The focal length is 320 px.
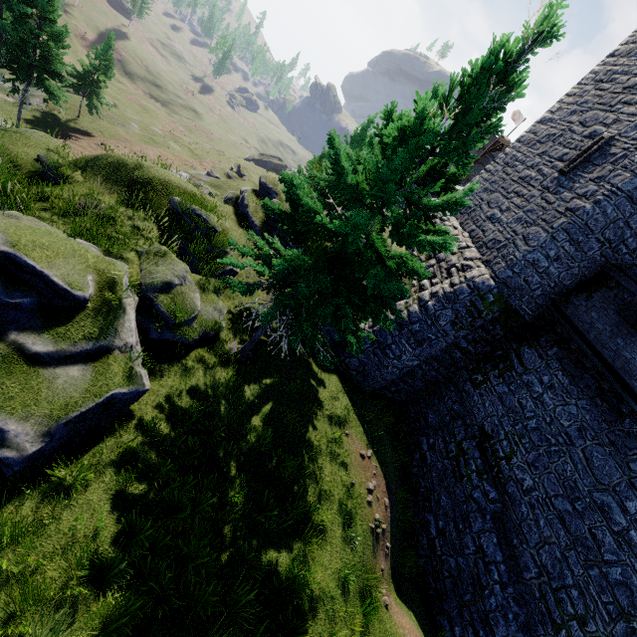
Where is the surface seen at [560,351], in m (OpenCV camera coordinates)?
(10.43, 1.43, 13.70)

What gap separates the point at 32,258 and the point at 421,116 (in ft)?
30.7

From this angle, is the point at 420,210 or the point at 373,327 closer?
the point at 420,210

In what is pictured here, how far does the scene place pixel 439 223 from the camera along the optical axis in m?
19.4

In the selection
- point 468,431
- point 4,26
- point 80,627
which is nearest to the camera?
point 80,627

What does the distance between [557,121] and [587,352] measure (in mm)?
12592

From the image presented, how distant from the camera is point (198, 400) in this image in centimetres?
1048

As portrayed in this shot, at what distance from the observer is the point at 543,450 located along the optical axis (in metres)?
12.6

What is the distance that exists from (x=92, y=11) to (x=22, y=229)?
10316 centimetres

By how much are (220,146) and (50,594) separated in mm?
80739

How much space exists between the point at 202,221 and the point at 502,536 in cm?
1851

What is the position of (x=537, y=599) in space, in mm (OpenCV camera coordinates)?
(7402, 9483, 10742)

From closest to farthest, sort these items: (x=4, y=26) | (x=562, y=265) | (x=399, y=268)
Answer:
(x=399, y=268)
(x=562, y=265)
(x=4, y=26)

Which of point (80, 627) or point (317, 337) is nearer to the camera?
point (80, 627)

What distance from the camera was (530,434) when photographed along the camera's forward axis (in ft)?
43.5

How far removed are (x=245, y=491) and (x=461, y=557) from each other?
9494 millimetres

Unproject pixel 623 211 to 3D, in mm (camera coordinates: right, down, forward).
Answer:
(11591, -4065, 12102)

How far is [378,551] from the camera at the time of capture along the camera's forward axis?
35.8 ft

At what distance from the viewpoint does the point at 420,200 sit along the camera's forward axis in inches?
322

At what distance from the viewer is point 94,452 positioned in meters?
7.93

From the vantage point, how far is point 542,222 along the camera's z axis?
1388cm

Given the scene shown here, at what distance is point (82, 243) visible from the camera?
9266 mm

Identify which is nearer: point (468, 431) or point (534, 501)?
point (534, 501)
